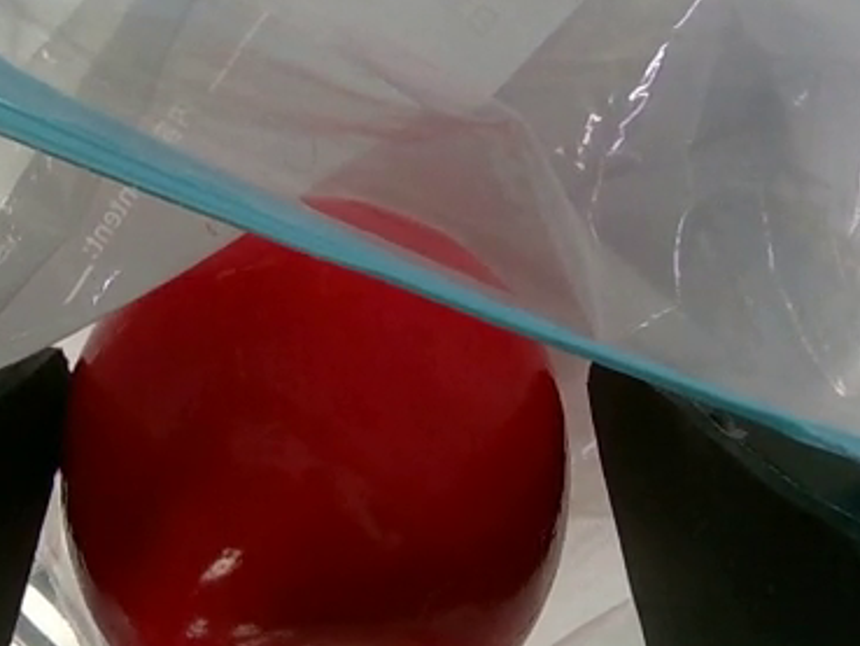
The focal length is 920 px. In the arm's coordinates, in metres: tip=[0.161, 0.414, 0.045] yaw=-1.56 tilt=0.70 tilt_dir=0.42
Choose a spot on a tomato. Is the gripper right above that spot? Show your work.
Tomato: pixel (313, 490)
Spot straight below the gripper: (324, 365)
Error right in the image ~ 0.012 m
Error up in the image ~ 0.001 m
Image right, in the arm's axes = (cos(yaw), sin(yaw)) = (cos(-1.56), sin(-1.56)) = (0.011, -1.000)
Image up, in the arm's axes = (-sin(yaw), cos(yaw)) = (1.000, 0.011)
Move = error right * image right + error up * image up = 0.012 * (0.011, -1.000) + 0.001 * (1.000, 0.011) = (0.001, -0.012) m
Goal = tip + move = (0.161, 0.414) + (0.001, -0.012) = (0.162, 0.402) m
Length of the move = sqrt(0.001**2 + (-0.012)**2) = 0.012 m
Lined up (within 0.02 m)? 0.012 < 0.02, so yes
